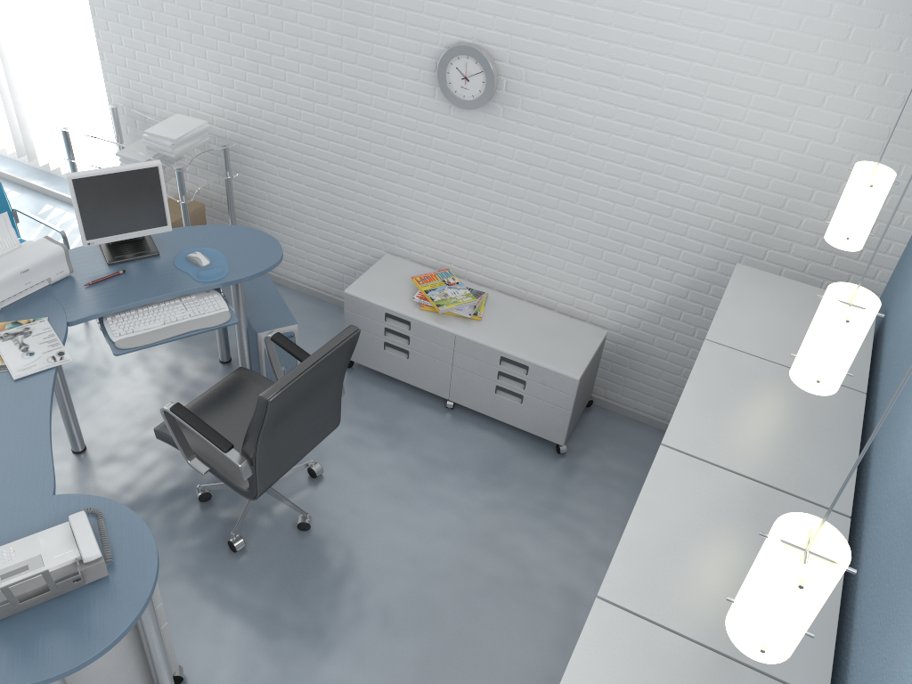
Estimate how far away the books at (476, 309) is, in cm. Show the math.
Edges: (421, 299), (484, 311)
Physical span ~ 30.9 cm
Apparent span = sqrt((484 - 421)**2 + (311 - 299)**2) = 64 px
Focal length ~ 790 px
Distance from the camera = focal length * physical span / apparent span = 790 * 30.9 / 64 = 381.4 cm
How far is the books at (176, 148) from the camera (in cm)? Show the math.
Edges: (143, 140), (208, 139)
Physical span ~ 34.2 cm
Apparent span = sqrt((208 - 143)**2 + (140 - 139)**2) = 65 px
Distance from the camera = focal length * physical span / apparent span = 790 * 34.2 / 65 = 415.7 cm
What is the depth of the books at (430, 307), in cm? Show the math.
Edges: (415, 294), (484, 306)
Physical span ~ 34.6 cm
Apparent span = sqrt((484 - 415)**2 + (306 - 294)**2) = 70 px
Distance from the camera = focal length * physical span / apparent span = 790 * 34.6 / 70 = 390.5 cm
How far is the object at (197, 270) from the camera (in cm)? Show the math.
Edges: (175, 264), (227, 264)
Physical span ~ 23.1 cm
Apparent span = 227 - 175 = 52 px
Distance from the camera = focal length * physical span / apparent span = 790 * 23.1 / 52 = 350.9 cm
